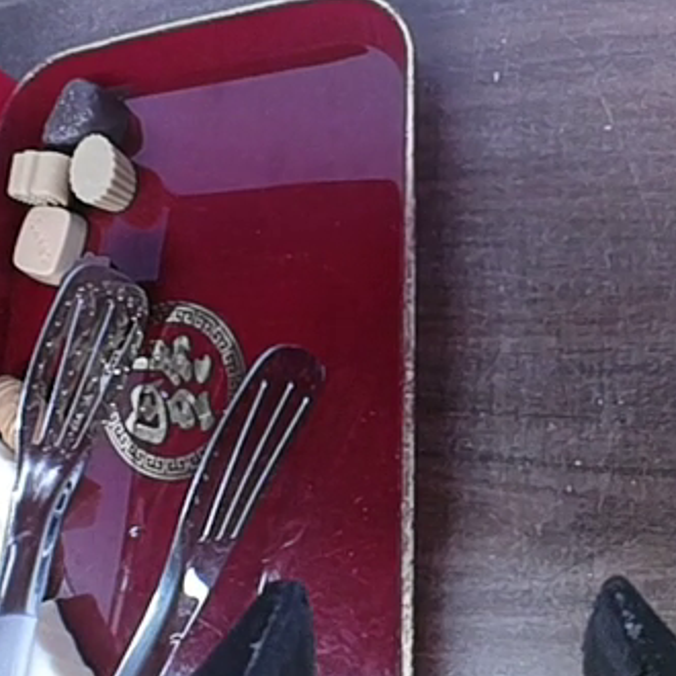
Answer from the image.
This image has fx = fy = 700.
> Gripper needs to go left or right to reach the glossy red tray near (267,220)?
left
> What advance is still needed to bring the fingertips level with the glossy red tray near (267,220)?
approx. 5.1 inches
